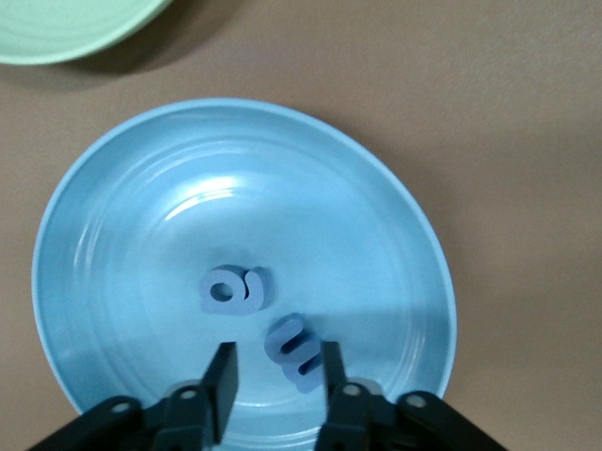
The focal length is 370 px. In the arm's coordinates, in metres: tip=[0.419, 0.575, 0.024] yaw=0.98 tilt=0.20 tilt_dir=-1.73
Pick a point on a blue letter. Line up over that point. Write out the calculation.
Blue letter: at (293, 352)
Where the gripper would land: (288, 336)
Gap right in the image ≈ 0.003 m
Gap up in the image ≈ -0.008 m
Image right, in the arm's axes = (cos(yaw), sin(yaw)) = (cos(0.98), sin(0.98)) = (0.557, 0.830)
Image up, in the arm's axes = (-sin(yaw), cos(yaw)) = (-0.830, 0.557)
Move = gap right × image right + gap up × image up = 0.003 × (0.557, 0.830) + (-0.008) × (-0.830, 0.557) = (0.008, -0.002) m
Target = tip + move = (0.419, 0.575) + (0.008, -0.002) = (0.427, 0.573) m
Length of the move = √(0.008² + (-0.002)²) = 0.008 m
Lined up to begin with (within 0.02 m)? 0.008 < 0.02, so yes
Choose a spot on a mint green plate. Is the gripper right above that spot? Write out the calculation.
Mint green plate: at (66, 23)
Where the gripper would land: (288, 336)
Gap right in the image ≈ -0.102 m
Gap up in the image ≈ 0.153 m
Image right, in the arm's axes = (cos(yaw), sin(yaw)) = (cos(0.98), sin(0.98)) = (0.557, 0.830)
Image up, in the arm's axes = (-sin(yaw), cos(yaw)) = (-0.830, 0.557)
Move = gap right × image right + gap up × image up = -0.102 × (0.557, 0.830) + 0.153 × (-0.830, 0.557) = (-0.184, 0.001) m
Target = tip + move = (0.419, 0.575) + (-0.184, 0.001) = (0.235, 0.576) m
Length of the move = √((-0.184)² + 0.001²) = 0.184 m
Lined up (within 0.02 m)? 0.184 ≥ 0.02, so no
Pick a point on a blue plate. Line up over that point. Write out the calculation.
Blue plate: at (310, 188)
Where the gripper would land: (288, 336)
Gap right in the image ≈ 0.011 m
Gap up in the image ≈ 0.075 m
Image right, in the arm's axes = (cos(yaw), sin(yaw)) = (cos(0.98), sin(0.98)) = (0.557, 0.830)
Image up, in the arm's axes = (-sin(yaw), cos(yaw)) = (-0.830, 0.557)
Move = gap right × image right + gap up × image up = 0.011 × (0.557, 0.830) + 0.075 × (-0.830, 0.557) = (-0.056, 0.051) m
Target = tip + move = (0.419, 0.575) + (-0.056, 0.051) = (0.363, 0.626) m
Length of the move = √((-0.056)² + 0.051²) = 0.076 m
Lined up to begin with (within 0.02 m)? 0.076 ≥ 0.02, so no
